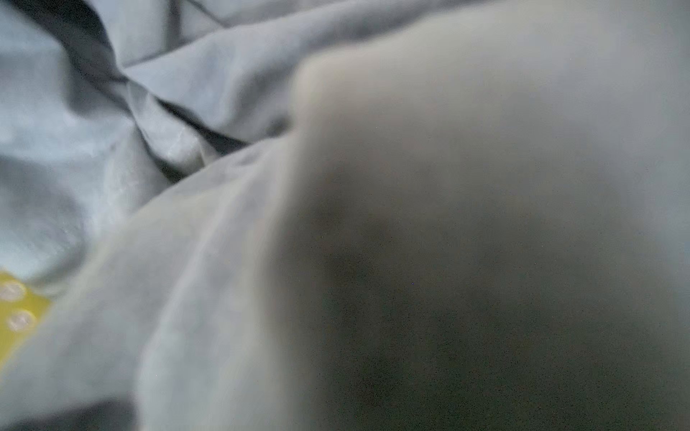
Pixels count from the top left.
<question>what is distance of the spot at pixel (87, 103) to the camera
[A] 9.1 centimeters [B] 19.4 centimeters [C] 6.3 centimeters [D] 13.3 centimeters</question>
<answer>A</answer>
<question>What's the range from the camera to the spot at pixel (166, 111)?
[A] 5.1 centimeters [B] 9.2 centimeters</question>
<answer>B</answer>
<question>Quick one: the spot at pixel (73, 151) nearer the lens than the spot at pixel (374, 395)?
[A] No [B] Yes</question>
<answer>A</answer>
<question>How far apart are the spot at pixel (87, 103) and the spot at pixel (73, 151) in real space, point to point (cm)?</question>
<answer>1.8 centimeters</answer>
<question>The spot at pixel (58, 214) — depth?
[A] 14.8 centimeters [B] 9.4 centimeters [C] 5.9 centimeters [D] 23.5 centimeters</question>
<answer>B</answer>
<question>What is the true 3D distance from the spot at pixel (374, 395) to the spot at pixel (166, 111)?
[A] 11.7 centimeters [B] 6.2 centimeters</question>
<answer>A</answer>
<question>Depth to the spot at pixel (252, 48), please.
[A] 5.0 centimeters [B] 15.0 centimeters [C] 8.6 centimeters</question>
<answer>C</answer>
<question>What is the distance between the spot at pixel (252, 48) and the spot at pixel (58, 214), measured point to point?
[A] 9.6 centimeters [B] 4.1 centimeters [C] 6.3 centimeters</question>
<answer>A</answer>
